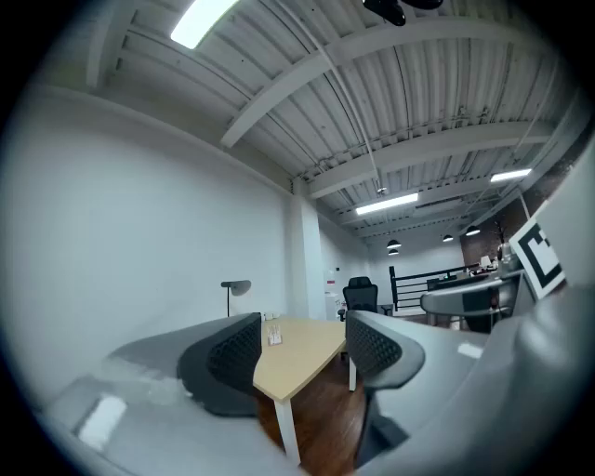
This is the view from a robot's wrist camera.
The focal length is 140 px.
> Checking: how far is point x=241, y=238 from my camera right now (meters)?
1.47
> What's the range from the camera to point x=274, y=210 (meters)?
2.01
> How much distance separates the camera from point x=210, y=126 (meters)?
1.17
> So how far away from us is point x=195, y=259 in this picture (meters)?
1.04
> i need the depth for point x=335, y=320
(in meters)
2.20
